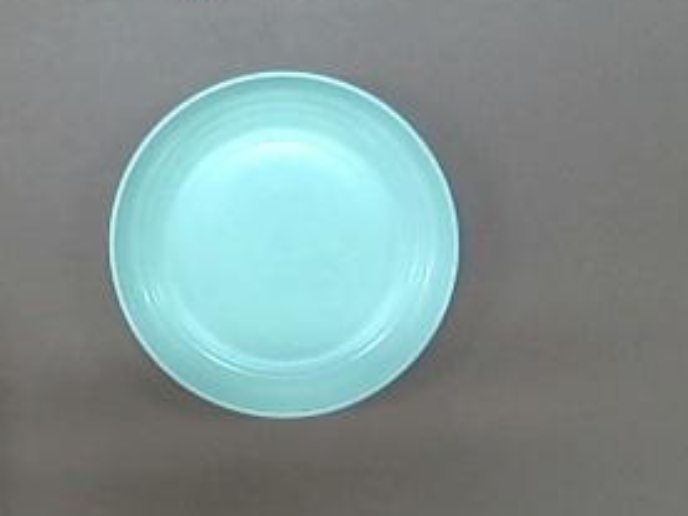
<question>Less than 40 inches from the camera: is that where point [412, 58] is?</question>
<answer>Yes.</answer>
<question>Point [447, 514]: more than 9.6 inches from the lens or not?</question>
<answer>Yes.</answer>
<question>Tell me how far into the scene point [310, 420] sits, measured from the camera. Answer in inches.</question>
<answer>Approx. 23.1 inches.</answer>
<question>Less than 51 inches between the lens and point [200, 98]?</question>
<answer>Yes.</answer>
<question>Is point [345, 235] out past 9.9 inches from the camera?</question>
<answer>Yes.</answer>
<question>Estimate the camera's range to point [584, 61]. Answer in inches.</question>
<answer>Approx. 22.6 inches.</answer>
<question>Find the distance between point [275, 297] and the camera. Answer in inches.</question>
<answer>Approx. 22.5 inches.</answer>
